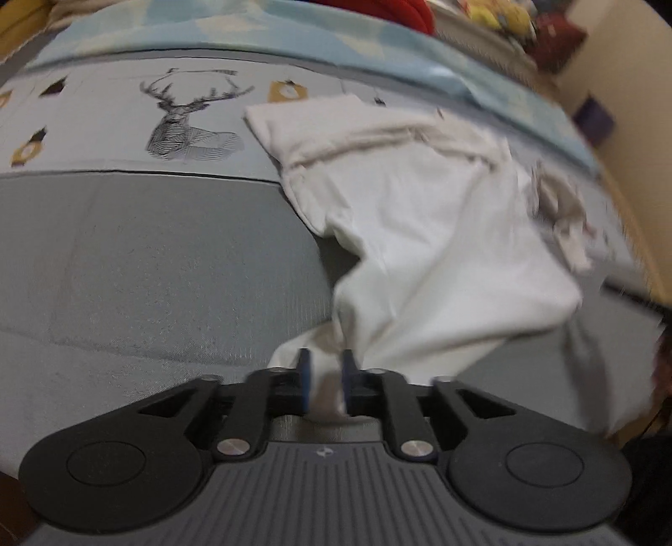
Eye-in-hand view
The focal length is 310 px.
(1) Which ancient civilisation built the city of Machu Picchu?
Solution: The Inca civilisation built Machu Picchu.
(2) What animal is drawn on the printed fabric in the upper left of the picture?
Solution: It is a deer or stag with large antlers.
(3) Depth of the bed at (168, 269) from the viewer? I need it in inches. Just the number.
Solution: 10
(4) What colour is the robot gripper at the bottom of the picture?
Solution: Black and dark grey
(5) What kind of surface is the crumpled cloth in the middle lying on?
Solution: A bed with a grey cover
